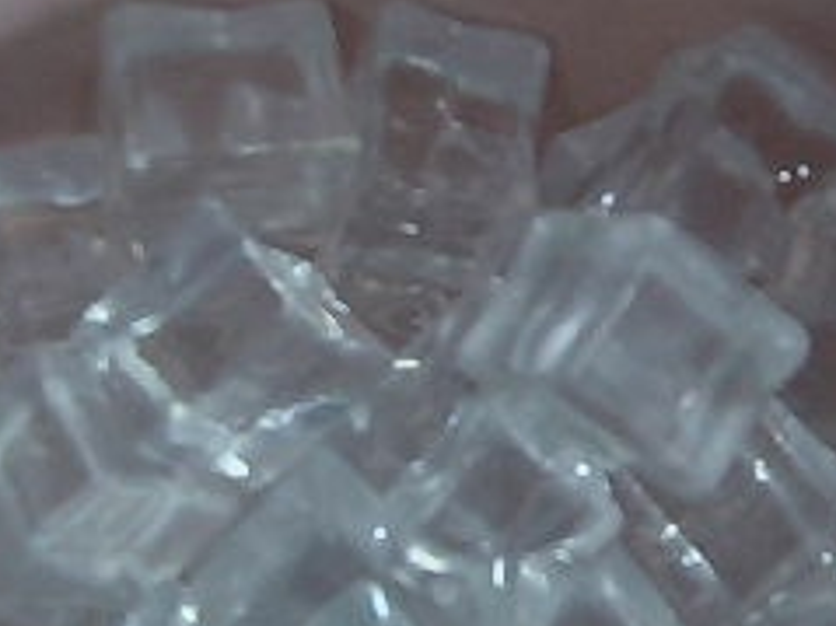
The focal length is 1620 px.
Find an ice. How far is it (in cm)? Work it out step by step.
Position in the image: (218, 103)
Edges: (103, 126), (351, 121)
Apparent size = √((351 - 103)² + (126 - 121)²) = 248 px
Actual size ≈ 2.6 cm
Distance = focal length × actual size / apparent size = 1620 × 2.6 / 248 = 17.0 cm
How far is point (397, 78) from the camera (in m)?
0.177
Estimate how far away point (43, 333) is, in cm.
17.6
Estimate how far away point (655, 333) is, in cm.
15.2
